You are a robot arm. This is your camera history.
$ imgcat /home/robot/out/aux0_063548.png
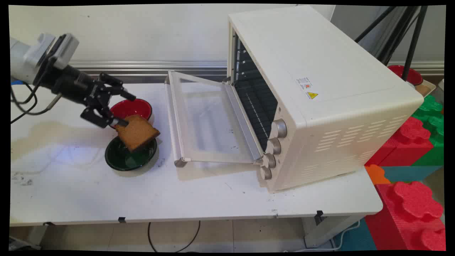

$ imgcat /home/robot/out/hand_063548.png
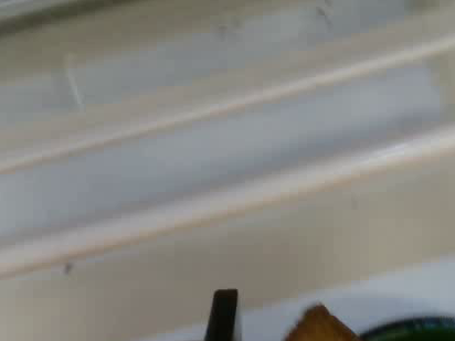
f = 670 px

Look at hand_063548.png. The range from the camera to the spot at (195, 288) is 40.6 cm.
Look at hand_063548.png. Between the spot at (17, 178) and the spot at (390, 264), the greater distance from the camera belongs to the spot at (17, 178).
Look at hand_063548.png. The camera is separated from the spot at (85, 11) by 54.0 cm.
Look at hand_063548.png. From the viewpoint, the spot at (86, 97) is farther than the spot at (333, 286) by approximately 10.4 cm.
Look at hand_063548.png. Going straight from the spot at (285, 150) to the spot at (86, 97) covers 15.5 cm.
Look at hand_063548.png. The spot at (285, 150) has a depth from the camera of 44.6 cm.
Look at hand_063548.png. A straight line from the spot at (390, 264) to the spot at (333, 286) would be 3.7 cm long.
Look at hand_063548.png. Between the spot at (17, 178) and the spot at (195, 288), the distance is 15.4 cm.
